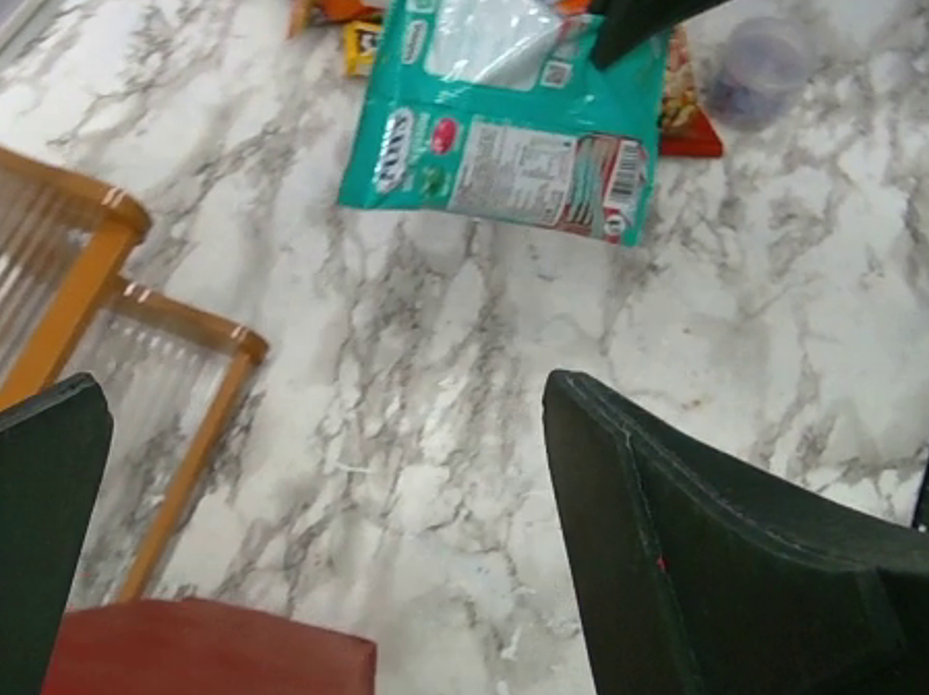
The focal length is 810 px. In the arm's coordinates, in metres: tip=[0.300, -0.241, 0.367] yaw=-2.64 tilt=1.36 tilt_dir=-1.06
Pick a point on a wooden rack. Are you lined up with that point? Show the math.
Wooden rack: at (5, 294)
Going straight down, the gripper lands at: (385, 613)
Error right in the image ≈ -0.181 m
Error up in the image ≈ 0.136 m
Image right, in the arm's axes = (cos(yaw), sin(yaw)) = (cos(-2.64), sin(-2.64)) = (-0.877, -0.481)
Image up, in the arm's axes = (-sin(yaw), cos(yaw)) = (0.481, -0.877)
Move = error right * image right + error up * image up = -0.181 * (-0.877, -0.481) + 0.136 * (0.481, -0.877) = (0.224, -0.032) m
Target = tip + move = (0.300, -0.241) + (0.224, -0.032) = (0.524, -0.273) m
Distance to move = sqrt(0.224^2 + (-0.032)^2) = 0.226 m
Lined up (within 0.02 m)? 0.226 >= 0.02, so no
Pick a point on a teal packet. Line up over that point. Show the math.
Teal packet: at (491, 118)
Going straight down, the gripper lands at: (385, 613)
Error right in the image ≈ 0.063 m
Error up in the image ≈ 0.204 m
Image right, in the arm's axes = (cos(yaw), sin(yaw)) = (cos(-2.64), sin(-2.64)) = (-0.877, -0.481)
Image up, in the arm's axes = (-sin(yaw), cos(yaw)) = (0.481, -0.877)
Move = error right * image right + error up * image up = 0.063 * (-0.877, -0.481) + 0.204 * (0.481, -0.877) = (0.043, -0.209) m
Target = tip + move = (0.300, -0.241) + (0.043, -0.209) = (0.343, -0.450) m
Distance to move = sqrt(0.043^2 + (-0.209)^2) = 0.213 m
Already lined up (within 0.02 m)? 0.213 >= 0.02, so no
